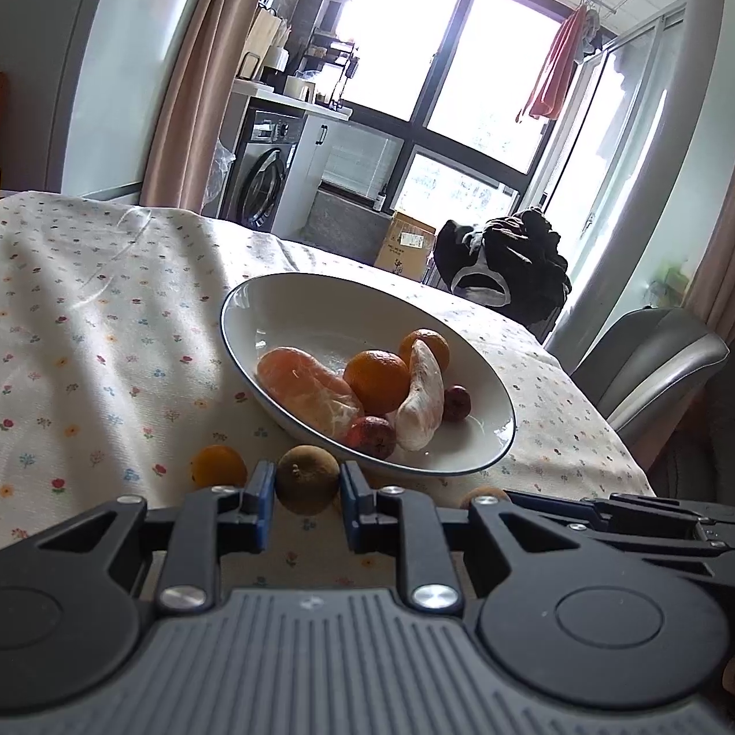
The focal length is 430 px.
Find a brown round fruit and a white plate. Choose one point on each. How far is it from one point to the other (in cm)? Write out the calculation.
Brown round fruit: at (309, 487), depth ≈ 13.1 cm
White plate: at (257, 307), depth ≈ 29.5 cm
Offset across the image ≈ 8.7 cm
Depth offset = 29.5 - 13.1 = 16.4 cm
Total distance = √(offset across the image² + depth offset²) = √(8.7² + 16.4²) = 18.6 cm
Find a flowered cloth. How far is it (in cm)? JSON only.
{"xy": [25, 359], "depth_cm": 21.3}
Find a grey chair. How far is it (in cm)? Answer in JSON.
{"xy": [661, 359], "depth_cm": 86.5}
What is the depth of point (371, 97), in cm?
239.9
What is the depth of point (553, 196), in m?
1.812
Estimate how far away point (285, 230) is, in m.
2.465
